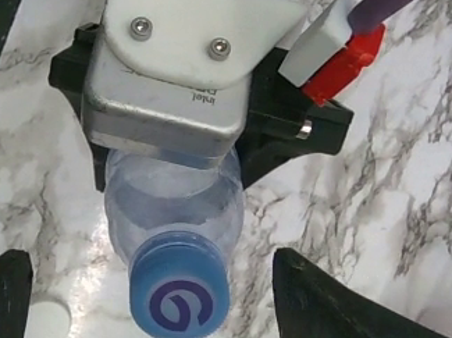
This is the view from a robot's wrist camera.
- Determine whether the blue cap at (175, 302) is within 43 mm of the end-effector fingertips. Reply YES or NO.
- YES.
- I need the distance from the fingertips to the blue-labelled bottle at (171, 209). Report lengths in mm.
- About 45 mm.
